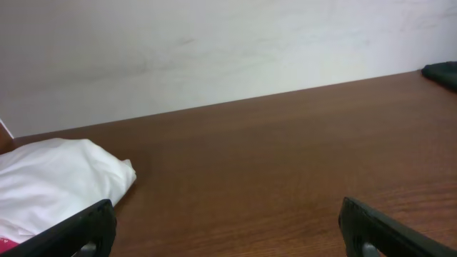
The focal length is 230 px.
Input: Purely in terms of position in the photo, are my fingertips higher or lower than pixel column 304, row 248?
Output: Higher
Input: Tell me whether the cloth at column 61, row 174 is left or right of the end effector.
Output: Left
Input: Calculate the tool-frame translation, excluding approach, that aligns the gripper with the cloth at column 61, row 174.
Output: 226 millimetres left, 119 millimetres down
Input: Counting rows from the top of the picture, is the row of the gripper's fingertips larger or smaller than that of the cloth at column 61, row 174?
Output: Larger
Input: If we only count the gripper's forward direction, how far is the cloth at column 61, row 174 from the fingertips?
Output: 179 millimetres
